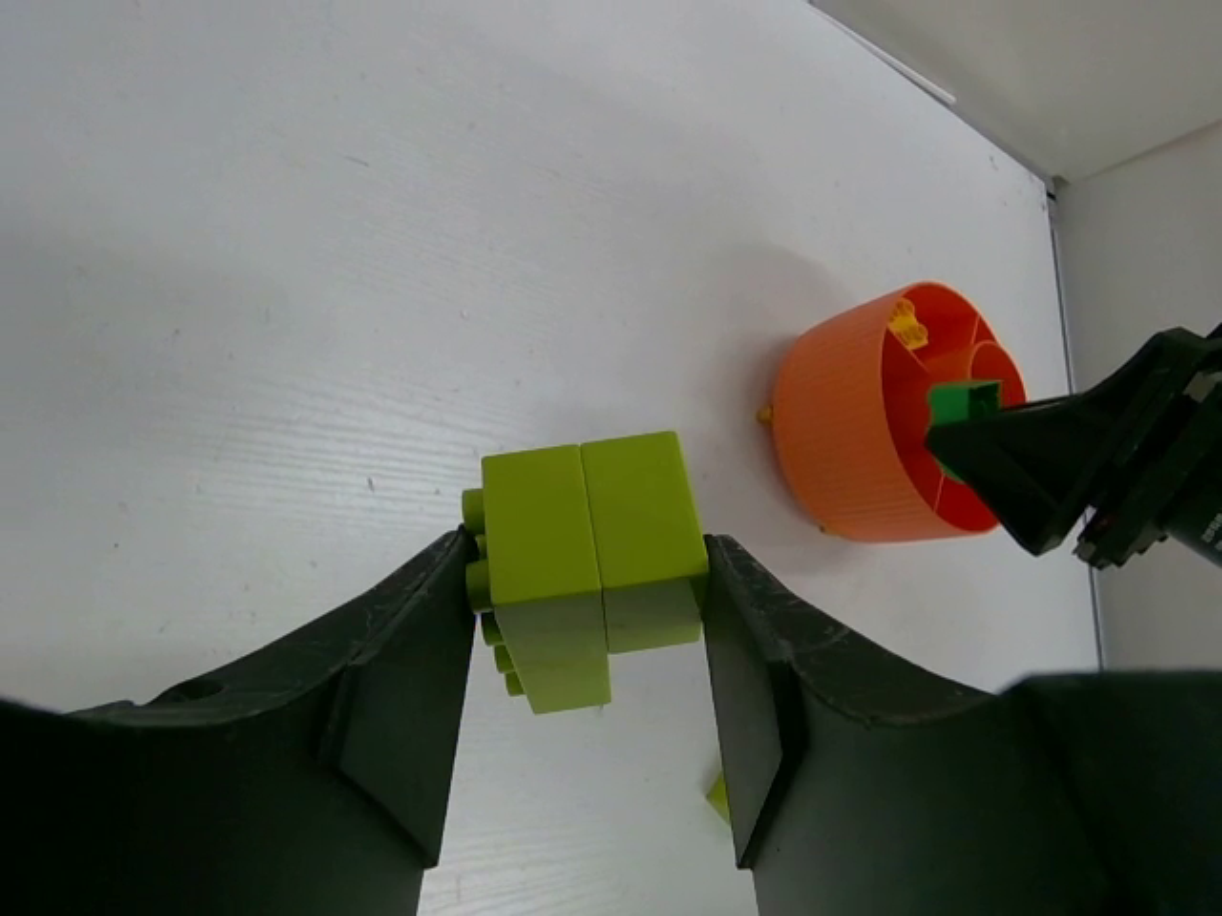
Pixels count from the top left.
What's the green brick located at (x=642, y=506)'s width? Approx. 1.9 centimetres
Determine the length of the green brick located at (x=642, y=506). Approx. 4.2 centimetres
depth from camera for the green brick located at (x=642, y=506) Approx. 13.6 centimetres
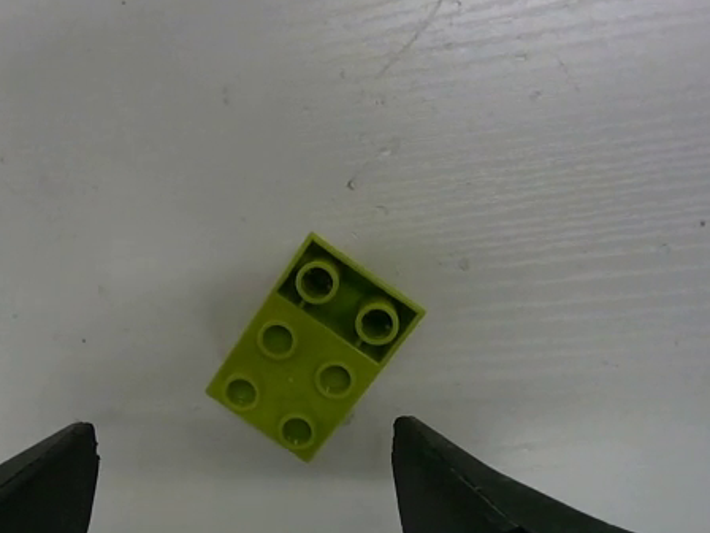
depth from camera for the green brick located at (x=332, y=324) Approx. 14.6 centimetres
